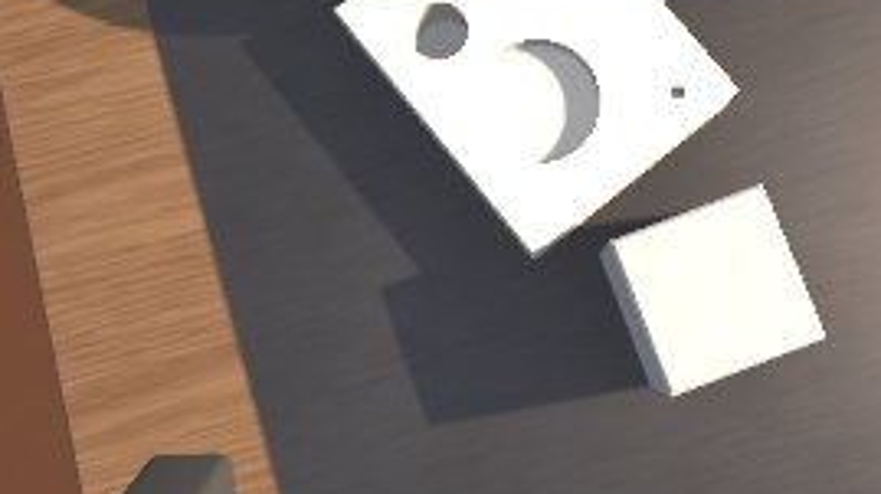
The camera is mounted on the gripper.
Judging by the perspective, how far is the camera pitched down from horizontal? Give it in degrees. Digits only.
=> 81
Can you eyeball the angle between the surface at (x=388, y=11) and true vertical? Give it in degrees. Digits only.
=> 90
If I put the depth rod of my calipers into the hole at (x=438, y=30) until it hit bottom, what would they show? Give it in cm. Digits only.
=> 1.8
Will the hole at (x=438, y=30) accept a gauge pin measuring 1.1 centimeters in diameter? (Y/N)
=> Y
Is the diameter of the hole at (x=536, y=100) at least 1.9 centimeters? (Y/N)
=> Y
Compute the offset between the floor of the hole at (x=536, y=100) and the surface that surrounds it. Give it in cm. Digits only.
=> 0.7
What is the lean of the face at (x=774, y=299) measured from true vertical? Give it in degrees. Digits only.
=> 90
